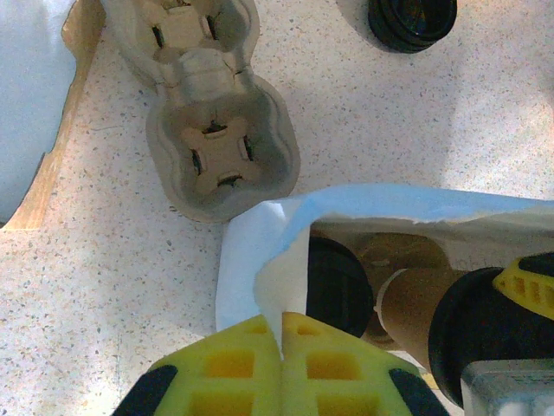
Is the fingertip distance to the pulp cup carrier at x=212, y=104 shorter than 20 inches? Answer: Yes
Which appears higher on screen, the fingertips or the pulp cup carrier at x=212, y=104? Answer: The pulp cup carrier at x=212, y=104
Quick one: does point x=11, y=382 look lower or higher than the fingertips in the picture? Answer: Lower
